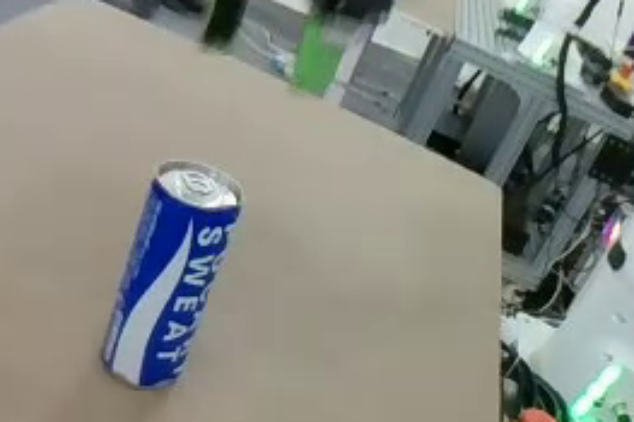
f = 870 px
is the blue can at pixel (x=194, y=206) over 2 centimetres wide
yes

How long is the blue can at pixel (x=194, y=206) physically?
14.0 centimetres

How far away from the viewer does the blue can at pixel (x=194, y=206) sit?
46.0 centimetres

